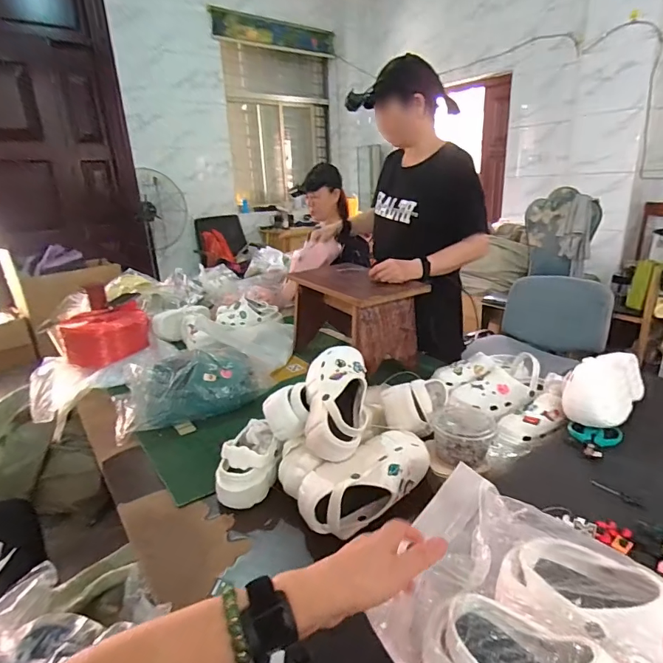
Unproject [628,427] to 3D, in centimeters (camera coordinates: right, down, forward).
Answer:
(54.2, 17.4, 79.4)

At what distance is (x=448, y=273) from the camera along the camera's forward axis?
1.297 meters

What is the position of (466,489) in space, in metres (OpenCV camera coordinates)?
(0.181, 0.211, 0.582)

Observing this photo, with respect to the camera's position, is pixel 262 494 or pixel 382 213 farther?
pixel 382 213

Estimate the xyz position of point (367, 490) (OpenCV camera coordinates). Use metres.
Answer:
(0.059, 0.261, 0.713)

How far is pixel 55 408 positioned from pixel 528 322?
1888mm

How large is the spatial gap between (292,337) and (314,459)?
2.479ft

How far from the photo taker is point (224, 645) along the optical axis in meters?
0.309

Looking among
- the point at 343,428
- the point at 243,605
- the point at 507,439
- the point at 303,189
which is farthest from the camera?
the point at 303,189

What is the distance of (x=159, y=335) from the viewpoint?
4.915ft

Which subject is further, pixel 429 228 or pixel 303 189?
pixel 303 189

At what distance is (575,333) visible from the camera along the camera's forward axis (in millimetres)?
1984

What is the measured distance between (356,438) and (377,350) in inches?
18.78

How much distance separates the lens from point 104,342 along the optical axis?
1.357 m

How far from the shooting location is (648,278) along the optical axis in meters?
2.290

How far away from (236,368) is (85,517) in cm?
99.1

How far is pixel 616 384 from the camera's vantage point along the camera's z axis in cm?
79.2

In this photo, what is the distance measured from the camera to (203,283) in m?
2.309

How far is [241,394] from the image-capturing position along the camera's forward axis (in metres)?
1.094

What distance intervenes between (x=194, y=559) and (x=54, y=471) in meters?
1.114

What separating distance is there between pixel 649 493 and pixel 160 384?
97.7 cm

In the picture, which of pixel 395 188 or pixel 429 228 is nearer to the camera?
pixel 429 228

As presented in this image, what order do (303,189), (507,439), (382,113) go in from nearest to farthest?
1. (507,439)
2. (382,113)
3. (303,189)
